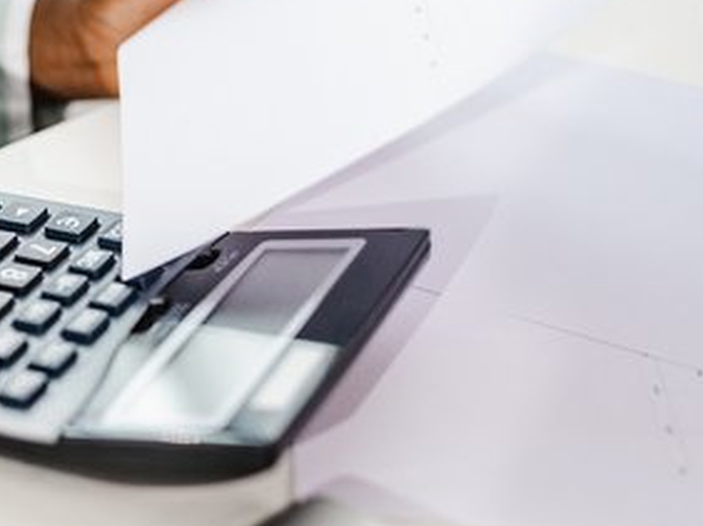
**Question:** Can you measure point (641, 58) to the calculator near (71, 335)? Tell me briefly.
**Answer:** Approximately 28.7 cm.

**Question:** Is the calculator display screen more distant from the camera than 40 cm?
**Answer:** yes

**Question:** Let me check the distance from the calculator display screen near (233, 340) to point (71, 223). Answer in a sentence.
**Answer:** The distance is about 8.6 cm.

